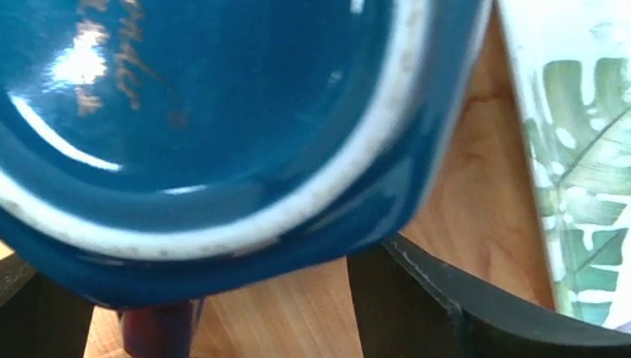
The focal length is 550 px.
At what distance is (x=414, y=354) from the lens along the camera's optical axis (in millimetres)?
101

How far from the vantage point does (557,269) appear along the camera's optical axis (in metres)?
0.17

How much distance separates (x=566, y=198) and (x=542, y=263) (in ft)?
0.07

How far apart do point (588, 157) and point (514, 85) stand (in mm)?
28

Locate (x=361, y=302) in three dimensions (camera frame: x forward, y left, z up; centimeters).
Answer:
(13.5, -1.0, -2.9)

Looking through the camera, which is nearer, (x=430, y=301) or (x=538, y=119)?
(x=430, y=301)

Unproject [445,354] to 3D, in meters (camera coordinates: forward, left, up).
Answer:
(0.087, -0.019, -0.026)

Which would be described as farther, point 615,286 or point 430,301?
point 615,286

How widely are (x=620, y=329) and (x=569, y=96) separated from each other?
70 millimetres

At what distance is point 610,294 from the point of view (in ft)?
0.56

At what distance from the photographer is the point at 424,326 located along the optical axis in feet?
0.31

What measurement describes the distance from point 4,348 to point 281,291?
0.10 m

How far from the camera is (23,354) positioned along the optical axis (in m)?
0.09

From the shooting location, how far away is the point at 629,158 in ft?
0.53

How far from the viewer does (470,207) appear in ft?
0.55

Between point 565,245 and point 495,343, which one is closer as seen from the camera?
point 495,343

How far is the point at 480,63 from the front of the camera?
15.8cm

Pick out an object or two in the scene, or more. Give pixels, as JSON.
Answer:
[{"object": "handle", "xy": [164, 329]}]
